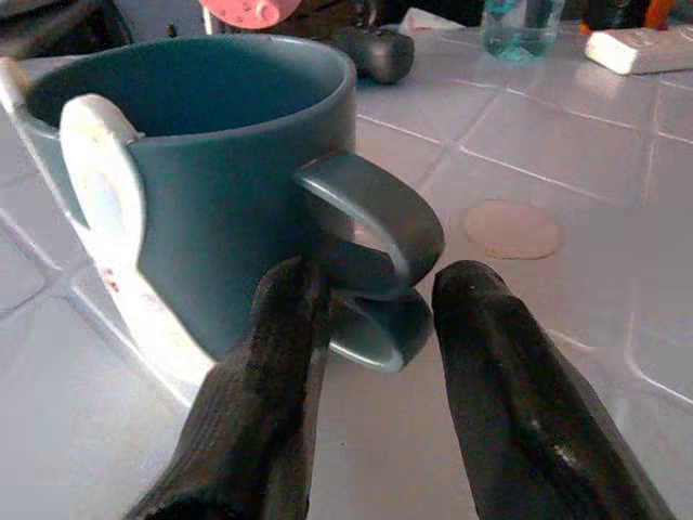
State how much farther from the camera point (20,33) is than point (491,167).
About 23.7 centimeters further away.
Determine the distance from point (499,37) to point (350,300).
Best guess: 38.8 centimeters.
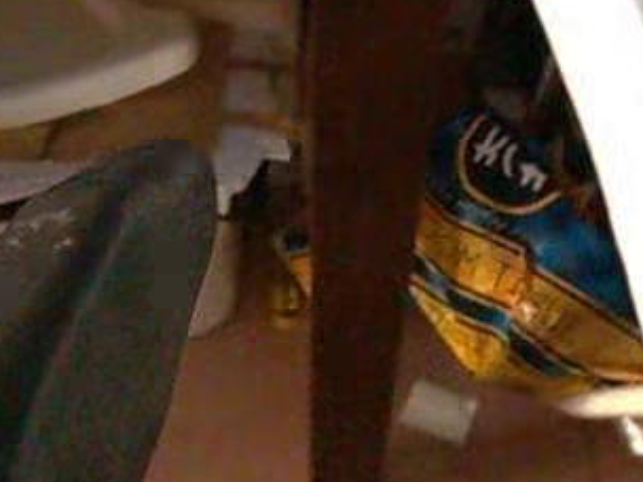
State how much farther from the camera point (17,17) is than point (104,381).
About 73.2 centimeters further away.
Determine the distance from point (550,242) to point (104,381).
Best guess: 76.2 centimeters.
